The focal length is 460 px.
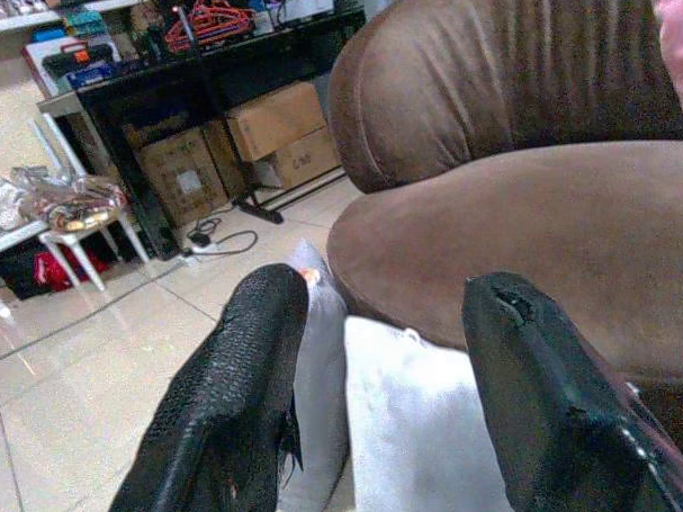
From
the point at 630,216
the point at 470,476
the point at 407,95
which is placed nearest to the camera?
the point at 470,476

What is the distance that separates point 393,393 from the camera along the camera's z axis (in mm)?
449

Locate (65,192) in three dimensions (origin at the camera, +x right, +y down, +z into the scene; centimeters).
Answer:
(-99.7, -22.8, 166.9)

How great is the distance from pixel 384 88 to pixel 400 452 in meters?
0.606

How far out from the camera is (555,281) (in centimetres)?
45.8

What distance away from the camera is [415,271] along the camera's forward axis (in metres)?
0.559

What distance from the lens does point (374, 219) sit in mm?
710

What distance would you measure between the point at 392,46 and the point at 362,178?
0.777 feet

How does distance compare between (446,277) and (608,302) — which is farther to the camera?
(446,277)

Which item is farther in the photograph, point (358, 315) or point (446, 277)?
point (358, 315)

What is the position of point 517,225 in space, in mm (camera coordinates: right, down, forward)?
(210, -37, 545)

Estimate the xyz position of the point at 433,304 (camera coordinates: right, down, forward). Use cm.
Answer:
(10.5, 5.5, 52.0)

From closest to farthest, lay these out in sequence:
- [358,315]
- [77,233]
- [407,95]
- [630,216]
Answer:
[630,216] → [358,315] → [407,95] → [77,233]

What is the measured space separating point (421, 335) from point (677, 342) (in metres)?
0.243

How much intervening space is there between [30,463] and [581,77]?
4.592ft

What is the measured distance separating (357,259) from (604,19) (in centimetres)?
55.7

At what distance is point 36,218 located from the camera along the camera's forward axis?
1.855 m

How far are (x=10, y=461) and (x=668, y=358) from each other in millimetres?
1337

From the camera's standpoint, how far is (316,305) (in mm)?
601

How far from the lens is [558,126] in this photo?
0.810 m

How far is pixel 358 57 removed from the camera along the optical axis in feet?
2.684

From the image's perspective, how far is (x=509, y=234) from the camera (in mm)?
536

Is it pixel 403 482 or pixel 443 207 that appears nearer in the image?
pixel 403 482
